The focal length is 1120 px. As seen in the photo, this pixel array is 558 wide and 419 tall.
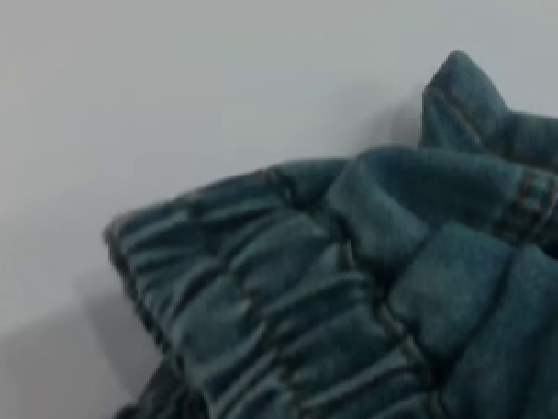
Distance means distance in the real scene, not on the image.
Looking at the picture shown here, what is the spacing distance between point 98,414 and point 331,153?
110mm

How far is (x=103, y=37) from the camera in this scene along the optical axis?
355mm

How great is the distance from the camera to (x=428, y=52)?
0.368 m

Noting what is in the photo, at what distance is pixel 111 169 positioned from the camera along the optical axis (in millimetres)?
322

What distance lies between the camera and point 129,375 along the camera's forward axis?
11.11 inches

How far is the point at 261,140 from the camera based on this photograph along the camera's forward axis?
1.103ft

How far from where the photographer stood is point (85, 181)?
319 mm

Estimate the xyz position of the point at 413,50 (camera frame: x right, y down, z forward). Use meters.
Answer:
(0.043, -0.051, 0.367)

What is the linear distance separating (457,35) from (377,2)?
0.095 feet

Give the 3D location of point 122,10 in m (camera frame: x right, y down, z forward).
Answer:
(-0.051, -0.065, 0.364)

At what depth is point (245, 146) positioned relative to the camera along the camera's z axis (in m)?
0.334

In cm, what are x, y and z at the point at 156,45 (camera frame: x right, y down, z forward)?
(-3.9, -5.2, 35.5)

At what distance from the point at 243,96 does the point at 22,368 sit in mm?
114

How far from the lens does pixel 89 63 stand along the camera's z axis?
0.348 metres

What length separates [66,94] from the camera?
0.338 m
